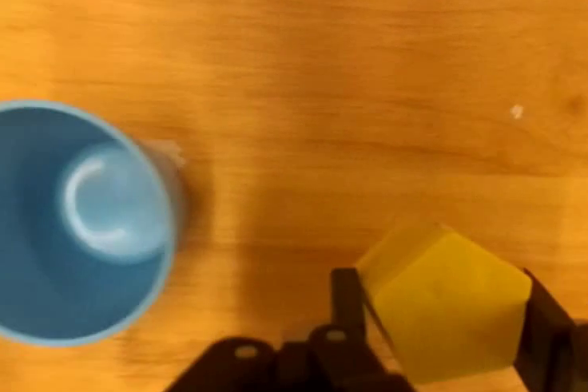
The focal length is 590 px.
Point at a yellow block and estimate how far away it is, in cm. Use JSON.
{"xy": [449, 294], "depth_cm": 15.3}
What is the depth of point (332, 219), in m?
0.279
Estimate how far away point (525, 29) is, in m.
0.267
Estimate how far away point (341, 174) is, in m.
0.276
